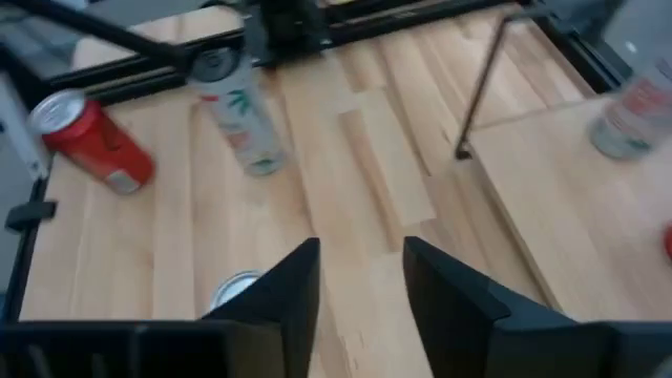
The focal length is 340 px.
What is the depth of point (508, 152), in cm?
35.2
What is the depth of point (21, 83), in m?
0.460
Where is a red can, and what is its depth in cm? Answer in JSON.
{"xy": [80, 132], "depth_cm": 34.4}
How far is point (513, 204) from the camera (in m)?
0.325
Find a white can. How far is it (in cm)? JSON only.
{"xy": [223, 80], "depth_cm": 29.4}
